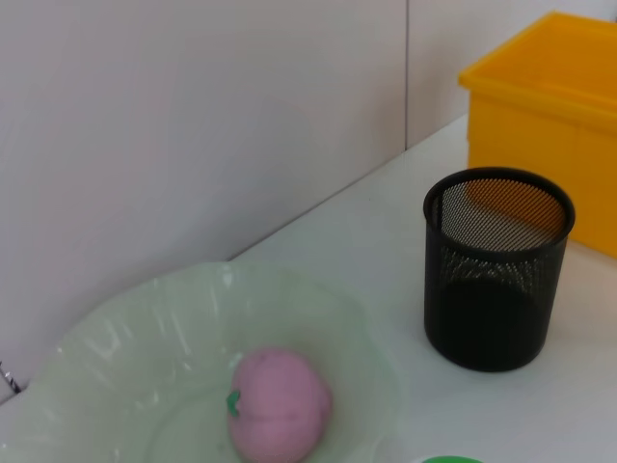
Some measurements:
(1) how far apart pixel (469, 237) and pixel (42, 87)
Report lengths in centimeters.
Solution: roughly 27.8 cm
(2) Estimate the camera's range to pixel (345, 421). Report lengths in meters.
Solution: roughly 0.344 m
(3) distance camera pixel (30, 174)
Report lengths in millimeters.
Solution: roughly 340 mm
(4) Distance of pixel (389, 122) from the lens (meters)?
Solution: roughly 0.545 m
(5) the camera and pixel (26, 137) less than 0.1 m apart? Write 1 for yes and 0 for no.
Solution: 0
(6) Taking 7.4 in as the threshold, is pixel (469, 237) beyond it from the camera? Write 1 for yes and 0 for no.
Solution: 1
